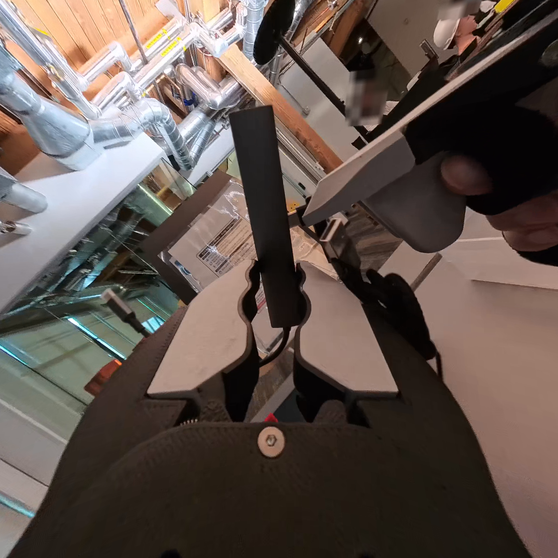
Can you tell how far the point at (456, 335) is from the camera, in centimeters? 34 centimeters
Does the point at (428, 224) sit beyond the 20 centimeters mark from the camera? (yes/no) no
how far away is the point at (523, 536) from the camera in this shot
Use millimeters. 180 millimeters
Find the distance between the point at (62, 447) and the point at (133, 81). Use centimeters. 356 centimeters
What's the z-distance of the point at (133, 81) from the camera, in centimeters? 215 centimeters
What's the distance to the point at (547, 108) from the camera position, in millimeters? 83 millimeters
